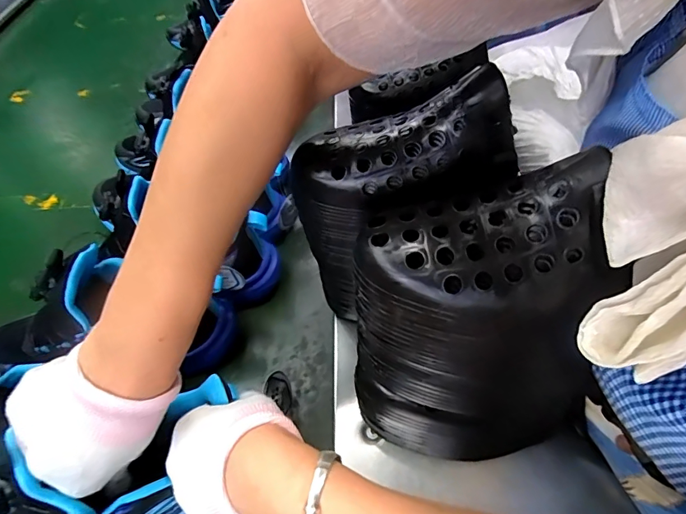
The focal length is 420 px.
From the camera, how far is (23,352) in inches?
15.63

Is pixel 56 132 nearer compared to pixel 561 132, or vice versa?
pixel 561 132

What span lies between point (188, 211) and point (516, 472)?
1.068 ft

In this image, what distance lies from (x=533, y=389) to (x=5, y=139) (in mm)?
1006

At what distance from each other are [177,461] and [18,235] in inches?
18.43

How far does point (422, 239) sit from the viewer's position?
23.3 centimetres

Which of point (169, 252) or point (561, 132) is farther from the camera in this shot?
point (561, 132)

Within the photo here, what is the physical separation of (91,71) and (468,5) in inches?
43.73

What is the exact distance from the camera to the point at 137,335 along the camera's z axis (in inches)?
9.53

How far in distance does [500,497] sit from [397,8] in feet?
1.178

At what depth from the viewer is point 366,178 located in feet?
0.865

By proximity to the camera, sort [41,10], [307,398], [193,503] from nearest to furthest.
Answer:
[193,503] → [307,398] → [41,10]

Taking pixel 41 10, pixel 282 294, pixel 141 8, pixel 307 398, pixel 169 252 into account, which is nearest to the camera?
pixel 169 252

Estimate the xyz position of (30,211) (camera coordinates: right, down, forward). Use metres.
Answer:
(-0.437, -0.064, 0.604)

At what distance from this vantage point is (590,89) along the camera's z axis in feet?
0.749

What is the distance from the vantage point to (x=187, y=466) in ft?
0.878

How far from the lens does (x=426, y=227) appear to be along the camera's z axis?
0.783ft

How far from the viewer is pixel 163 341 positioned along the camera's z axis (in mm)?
245

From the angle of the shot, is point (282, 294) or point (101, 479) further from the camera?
point (282, 294)

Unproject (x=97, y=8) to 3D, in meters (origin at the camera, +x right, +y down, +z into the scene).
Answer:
(-0.667, -0.678, 1.171)

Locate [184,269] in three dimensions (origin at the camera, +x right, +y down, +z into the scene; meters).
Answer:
(-0.090, 0.007, 0.242)

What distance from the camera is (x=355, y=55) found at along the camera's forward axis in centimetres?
22.1

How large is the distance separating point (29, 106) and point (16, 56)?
217mm
